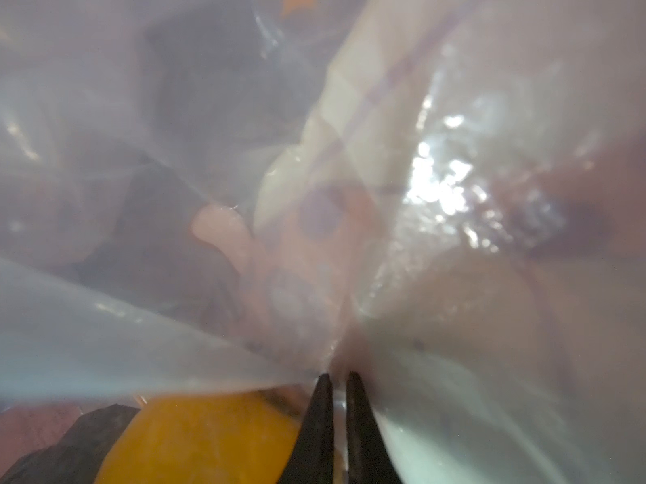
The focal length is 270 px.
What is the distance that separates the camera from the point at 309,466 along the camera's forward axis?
64mm

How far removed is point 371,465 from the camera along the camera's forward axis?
61 mm

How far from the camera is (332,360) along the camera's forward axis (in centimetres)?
10.7

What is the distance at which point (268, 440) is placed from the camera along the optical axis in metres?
0.104

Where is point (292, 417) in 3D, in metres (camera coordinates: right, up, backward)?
(-0.013, -0.071, -0.121)

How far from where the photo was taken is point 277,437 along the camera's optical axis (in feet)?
0.343

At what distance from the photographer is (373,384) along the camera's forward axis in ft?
0.330

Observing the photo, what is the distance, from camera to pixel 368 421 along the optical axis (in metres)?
0.073

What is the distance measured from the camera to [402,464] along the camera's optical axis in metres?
0.095

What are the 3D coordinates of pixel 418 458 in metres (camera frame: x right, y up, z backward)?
(0.033, -0.070, -0.094)

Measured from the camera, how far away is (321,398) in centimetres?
8.4
